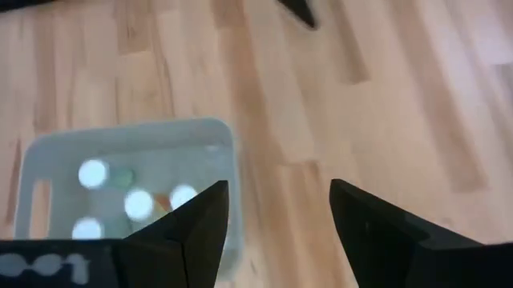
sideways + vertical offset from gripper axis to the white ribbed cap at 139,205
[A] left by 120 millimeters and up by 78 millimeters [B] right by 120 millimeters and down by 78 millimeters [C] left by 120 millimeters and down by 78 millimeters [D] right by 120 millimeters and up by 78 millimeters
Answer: [C] left by 120 millimeters and down by 78 millimeters
